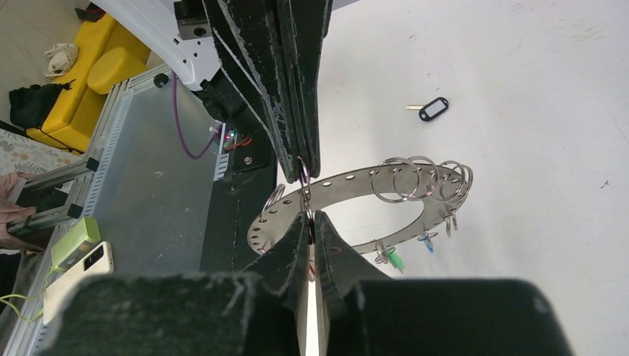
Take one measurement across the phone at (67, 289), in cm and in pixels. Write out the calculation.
True size ≈ 17.6 cm
Edges: (43, 310), (111, 252)
Size in the image = sqrt((111 - 43)^2 + (310 - 252)^2) = 89 px
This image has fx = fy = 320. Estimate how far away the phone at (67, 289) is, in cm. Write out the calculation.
Depth = focal length * true size / size in the image = 320 * 17.6 / 89 = 63.3 cm
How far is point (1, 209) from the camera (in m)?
0.781
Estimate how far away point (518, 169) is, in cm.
38.6
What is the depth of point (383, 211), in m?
0.431
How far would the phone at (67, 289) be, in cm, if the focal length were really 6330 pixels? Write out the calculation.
Depth = focal length * true size / size in the image = 6330 * 17.6 / 89 = 1251.8 cm
